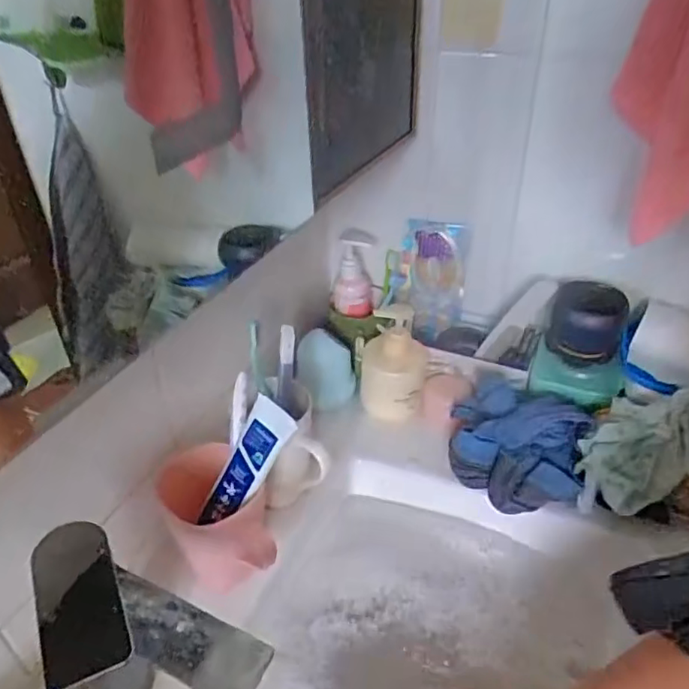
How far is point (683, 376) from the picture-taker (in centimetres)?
62.0

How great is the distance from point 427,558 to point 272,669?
0.613 ft

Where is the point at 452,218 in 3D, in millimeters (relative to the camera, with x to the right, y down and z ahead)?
(196, -227, 1064)

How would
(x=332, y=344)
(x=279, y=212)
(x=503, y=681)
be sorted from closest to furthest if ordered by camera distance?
(x=503, y=681) < (x=332, y=344) < (x=279, y=212)

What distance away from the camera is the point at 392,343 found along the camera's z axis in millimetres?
658

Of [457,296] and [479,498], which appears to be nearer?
[479,498]

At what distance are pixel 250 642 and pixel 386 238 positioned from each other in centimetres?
83.0

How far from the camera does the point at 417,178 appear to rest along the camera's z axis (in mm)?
928

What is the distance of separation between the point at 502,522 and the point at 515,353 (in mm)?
192

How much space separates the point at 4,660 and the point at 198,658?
0.560 ft

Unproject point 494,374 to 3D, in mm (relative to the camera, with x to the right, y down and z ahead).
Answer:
(178, 35, 696)

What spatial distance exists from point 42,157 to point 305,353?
0.56 metres

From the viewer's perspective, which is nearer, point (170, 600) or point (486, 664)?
point (170, 600)

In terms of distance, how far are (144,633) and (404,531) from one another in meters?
0.33

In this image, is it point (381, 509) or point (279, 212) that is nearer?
point (381, 509)

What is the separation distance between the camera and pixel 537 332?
26.41 inches

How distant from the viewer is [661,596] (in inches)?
13.82

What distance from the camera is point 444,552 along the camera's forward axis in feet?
2.02

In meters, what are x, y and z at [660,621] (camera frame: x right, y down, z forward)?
(0.189, 0.165, 0.352)

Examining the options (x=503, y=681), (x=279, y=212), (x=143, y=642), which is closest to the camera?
(x=143, y=642)

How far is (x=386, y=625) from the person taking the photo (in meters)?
0.56

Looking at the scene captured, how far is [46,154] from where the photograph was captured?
0.90 m

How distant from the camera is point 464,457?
0.62m
